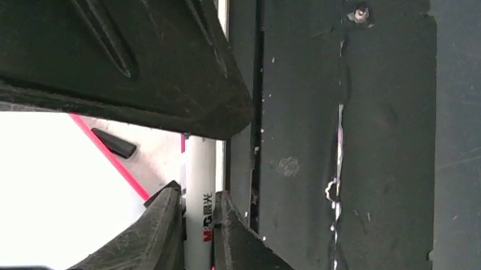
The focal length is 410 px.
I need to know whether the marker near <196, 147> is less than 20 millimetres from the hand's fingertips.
No.
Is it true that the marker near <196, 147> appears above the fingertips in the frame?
Yes.
